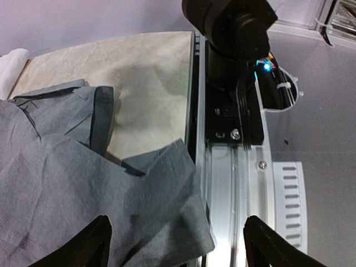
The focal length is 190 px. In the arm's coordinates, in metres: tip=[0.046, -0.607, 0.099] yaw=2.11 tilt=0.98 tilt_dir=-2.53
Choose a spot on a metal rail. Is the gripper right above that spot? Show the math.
Metal rail: pixel (228, 188)
Going straight down, the gripper lands at: (186, 230)
Gap right in the image: about 0.044 m
Gap up in the image: about 0.042 m
Image right, in the arm's axes = (cos(yaw), sin(yaw)) = (cos(2.11), sin(2.11)) = (-0.513, 0.858)
Image up, in the arm's axes = (-sin(yaw), cos(yaw)) = (-0.858, -0.513)
Move = gap right * image right + gap up * image up = 0.044 * (-0.513, 0.858) + 0.042 * (-0.858, -0.513) = (-0.059, 0.016) m
Target = tip + move = (0.046, -0.607) + (-0.059, 0.016) = (-0.013, -0.591) m
Distance to move = sqrt((-0.059)^2 + 0.016^2) = 0.061 m
Lined up (within 0.02 m)? 0.061 >= 0.02, so no
